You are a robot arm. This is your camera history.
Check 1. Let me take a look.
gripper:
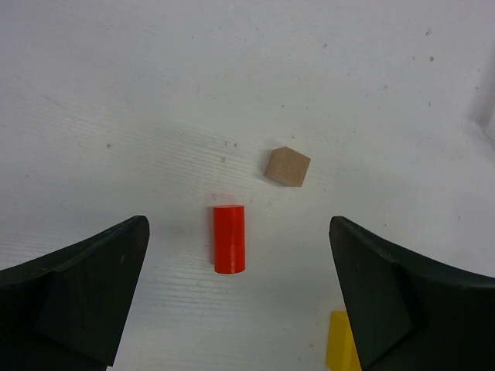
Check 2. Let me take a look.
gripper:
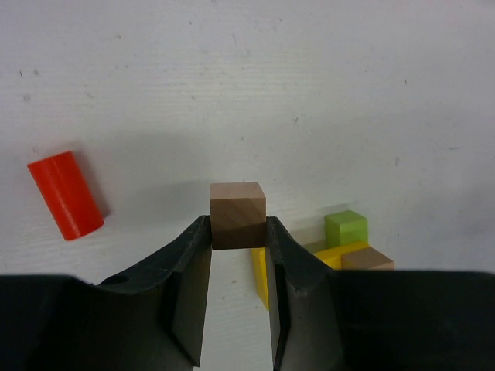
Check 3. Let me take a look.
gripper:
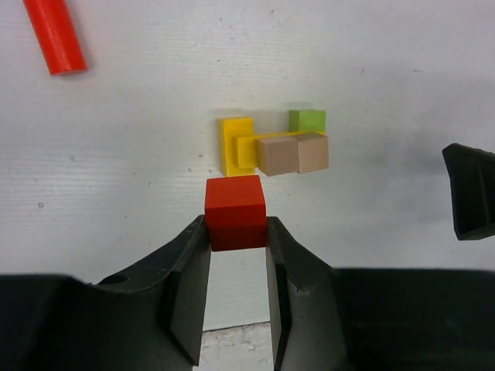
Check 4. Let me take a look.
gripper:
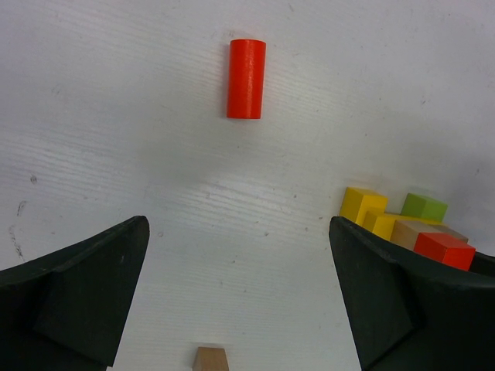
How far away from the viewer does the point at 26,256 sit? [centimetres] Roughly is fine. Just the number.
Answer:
21
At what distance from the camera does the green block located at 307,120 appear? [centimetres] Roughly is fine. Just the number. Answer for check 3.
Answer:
26
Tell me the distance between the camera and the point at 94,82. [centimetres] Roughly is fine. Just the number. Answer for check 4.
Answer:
19
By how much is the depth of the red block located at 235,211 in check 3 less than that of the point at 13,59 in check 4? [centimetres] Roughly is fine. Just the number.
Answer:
6
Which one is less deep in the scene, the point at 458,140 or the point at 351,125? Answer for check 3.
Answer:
point at 351,125
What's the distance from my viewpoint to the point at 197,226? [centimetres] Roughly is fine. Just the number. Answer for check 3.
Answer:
13
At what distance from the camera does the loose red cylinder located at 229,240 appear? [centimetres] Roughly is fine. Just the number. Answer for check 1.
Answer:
22
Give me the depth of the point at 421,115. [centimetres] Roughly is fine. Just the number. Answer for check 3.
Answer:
33
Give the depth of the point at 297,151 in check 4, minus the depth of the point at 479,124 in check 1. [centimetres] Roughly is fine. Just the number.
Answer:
-9
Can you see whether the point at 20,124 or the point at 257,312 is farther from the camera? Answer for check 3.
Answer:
point at 257,312
